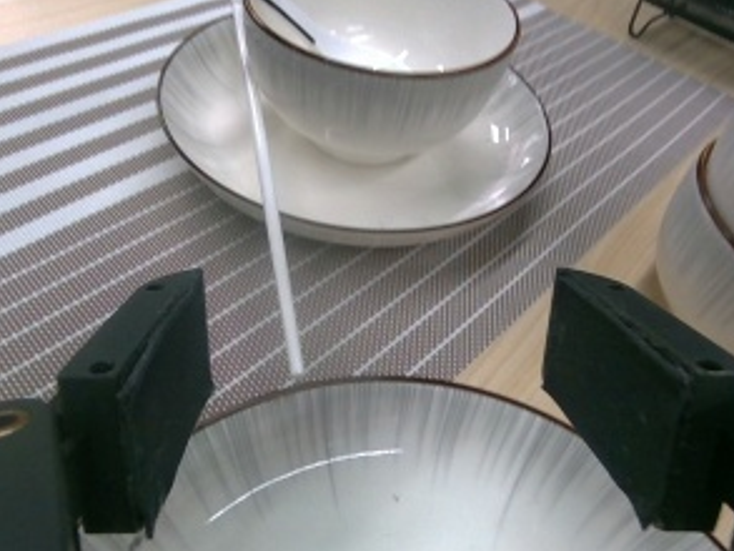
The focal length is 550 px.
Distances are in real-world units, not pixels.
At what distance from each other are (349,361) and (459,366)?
41mm

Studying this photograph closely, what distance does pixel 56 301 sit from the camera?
193mm

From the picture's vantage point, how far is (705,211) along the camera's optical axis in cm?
18.4

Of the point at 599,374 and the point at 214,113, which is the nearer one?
the point at 599,374

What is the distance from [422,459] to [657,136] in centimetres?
26.8

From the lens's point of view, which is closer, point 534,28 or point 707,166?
point 707,166

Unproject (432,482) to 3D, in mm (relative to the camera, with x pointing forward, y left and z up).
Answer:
(155, -18, -58)

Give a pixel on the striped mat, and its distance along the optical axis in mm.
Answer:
[8,159], 234 mm

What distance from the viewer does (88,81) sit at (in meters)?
0.279

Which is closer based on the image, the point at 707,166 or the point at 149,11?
the point at 707,166

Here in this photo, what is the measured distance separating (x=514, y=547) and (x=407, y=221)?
13.0 centimetres

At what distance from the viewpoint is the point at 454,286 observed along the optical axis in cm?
23.0

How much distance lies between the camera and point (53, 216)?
218 millimetres

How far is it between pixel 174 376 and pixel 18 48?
303 mm

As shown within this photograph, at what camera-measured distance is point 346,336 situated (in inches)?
8.09

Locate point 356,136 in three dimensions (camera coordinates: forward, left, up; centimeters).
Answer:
(21.2, 0.4, 5.4)

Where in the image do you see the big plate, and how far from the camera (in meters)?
(397, 484), 0.154 meters

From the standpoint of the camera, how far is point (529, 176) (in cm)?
23.7

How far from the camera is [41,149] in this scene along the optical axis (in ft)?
0.793
